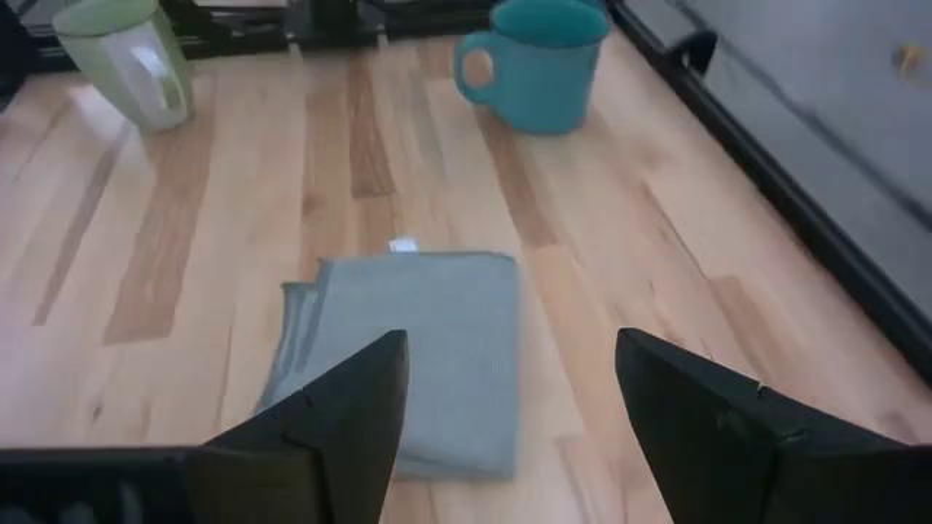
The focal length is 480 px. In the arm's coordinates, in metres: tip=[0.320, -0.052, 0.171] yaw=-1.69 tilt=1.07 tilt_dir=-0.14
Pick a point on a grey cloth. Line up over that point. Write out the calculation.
Grey cloth: at (441, 296)
Going straight down, the gripper lands: below the picture
Error right in the picture ≈ -0.023 m
Error up in the picture ≈ 0.142 m
Picture right, in the arm's axes = (cos(yaw), sin(yaw)) = (cos(-1.69), sin(-1.69)) = (-0.119, -0.993)
Picture up, in the arm's axes = (-sin(yaw), cos(yaw)) = (0.993, -0.119)
Move = error right × picture right + error up × picture up = -0.023 × (-0.119, -0.993) + 0.142 × (0.993, -0.119) = (0.144, 0.006) m
Target = tip + move = (0.320, -0.052) + (0.144, 0.006) = (0.464, -0.046) m
Length of the move = √(0.144² + 0.006²) = 0.144 m
Lined up already (within 0.02 m)? 0.144 ≥ 0.02, so no
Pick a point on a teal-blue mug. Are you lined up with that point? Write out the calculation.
Teal-blue mug: at (539, 80)
Going straight down, the gripper lands: below the picture
Error right in the picture ≈ 0.058 m
Error up in the picture ≈ 0.347 m
Picture right, in the arm's axes = (cos(yaw), sin(yaw)) = (cos(-1.69), sin(-1.69)) = (-0.119, -0.993)
Picture up, in the arm's axes = (-sin(yaw), cos(yaw)) = (0.993, -0.119)
Move = error right × picture right + error up × picture up = 0.058 × (-0.119, -0.993) + 0.347 × (0.993, -0.119) = (0.338, -0.099) m
Target = tip + move = (0.320, -0.052) + (0.338, -0.099) = (0.658, -0.151) m
Length of the move = √(0.338² + (-0.099)²) = 0.352 m
Lined up (within 0.02 m)? 0.352 ≥ 0.02, so no
